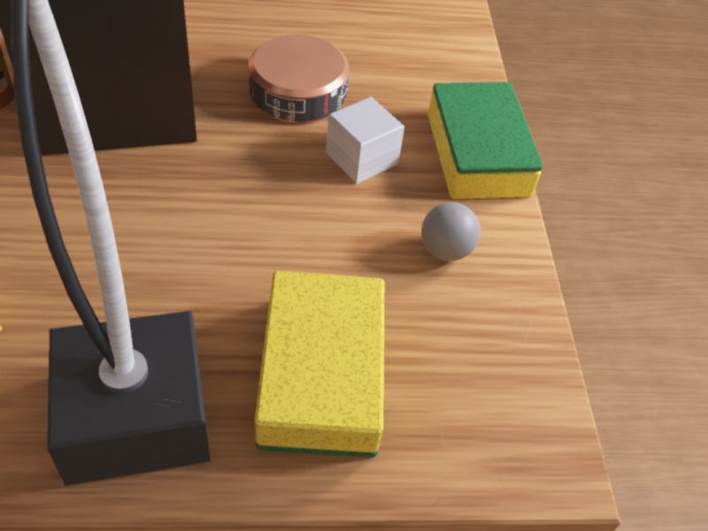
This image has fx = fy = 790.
The direct distance between the block at (364, 139) and the can at (298, 78) works out to 9.5 cm.
From the lens, the sponge at (322, 365) is about 47.9 cm away.
The depth at pixel (296, 373) is 47.4 cm.
The can at (298, 78) appears at a camera distance of 65.3 cm.
The block at (364, 139) is at a depth of 60.1 cm.
Between the sponge at (322, 365) and the ball at (450, 231), the distance is 14.3 cm.
Relative to the camera, pixel (53, 457) sits at a depth of 42.5 cm.
From the viewpoint of this photo, the ball at (450, 231) is 55.5 cm away.
